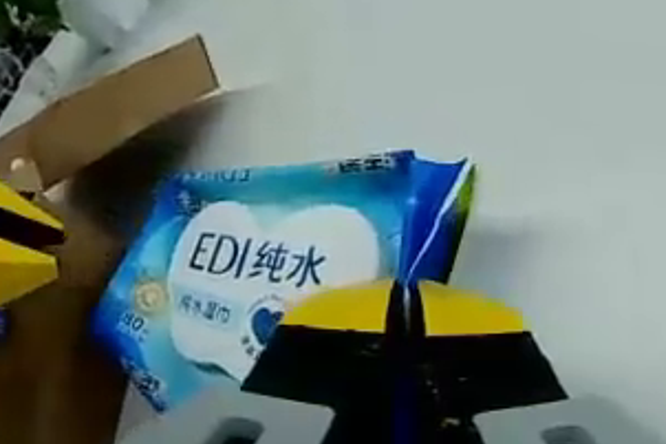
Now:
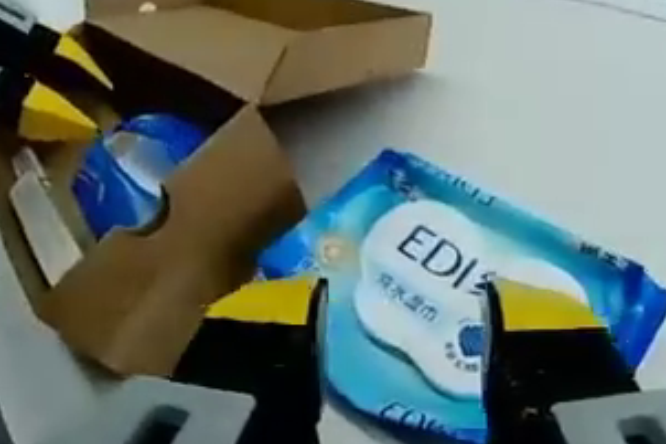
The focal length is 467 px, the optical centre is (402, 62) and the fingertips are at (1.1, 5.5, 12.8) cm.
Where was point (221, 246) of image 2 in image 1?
[78, 332]
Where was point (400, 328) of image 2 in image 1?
[205, 341]
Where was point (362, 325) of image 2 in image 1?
[180, 354]
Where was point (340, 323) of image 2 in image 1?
[169, 359]
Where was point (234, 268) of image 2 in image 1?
[82, 345]
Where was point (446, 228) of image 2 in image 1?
[223, 224]
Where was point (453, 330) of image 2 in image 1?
[245, 322]
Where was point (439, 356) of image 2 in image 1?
[241, 354]
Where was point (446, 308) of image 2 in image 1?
[236, 303]
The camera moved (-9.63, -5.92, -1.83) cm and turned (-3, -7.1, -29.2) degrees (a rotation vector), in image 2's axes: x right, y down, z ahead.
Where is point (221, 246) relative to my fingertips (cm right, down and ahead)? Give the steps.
Same point in image 1: (78, 332)
Lens distortion: too large to triangulate
Depth ≈ 21.7 cm
Right of the camera ≈ -9.4 cm
Down from the camera ≈ 9.5 cm
Offset = (right, down, depth) − fingertips = (-9.4, 9.5, 21.7) − (1.1, 5.5, 12.8) = (-10.5, 4.0, 8.9) cm
Between the fingers? no
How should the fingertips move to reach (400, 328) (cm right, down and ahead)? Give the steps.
Same point in image 1: (205, 341)
Lens distortion: too large to triangulate
Depth ≈ 17.6 cm
Right of the camera ≈ -0.1 cm
Down from the camera ≈ 11.2 cm
Offset = (right, down, depth) − fingertips = (-0.1, 11.2, 17.6) − (1.1, 5.5, 12.8) = (-1.2, 5.7, 4.8) cm
Between the fingers? no
